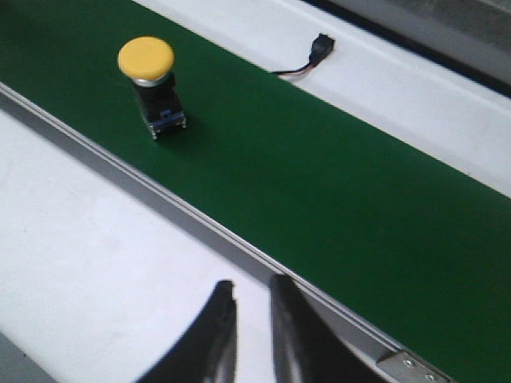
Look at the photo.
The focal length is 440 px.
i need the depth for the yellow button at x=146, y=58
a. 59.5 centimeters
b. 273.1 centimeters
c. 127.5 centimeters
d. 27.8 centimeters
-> d
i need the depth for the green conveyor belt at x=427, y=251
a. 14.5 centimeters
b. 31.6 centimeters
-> b
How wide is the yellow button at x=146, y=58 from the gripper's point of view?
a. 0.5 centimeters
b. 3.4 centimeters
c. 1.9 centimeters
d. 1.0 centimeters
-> b
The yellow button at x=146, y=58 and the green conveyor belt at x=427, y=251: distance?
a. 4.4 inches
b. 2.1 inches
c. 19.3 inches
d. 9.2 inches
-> d
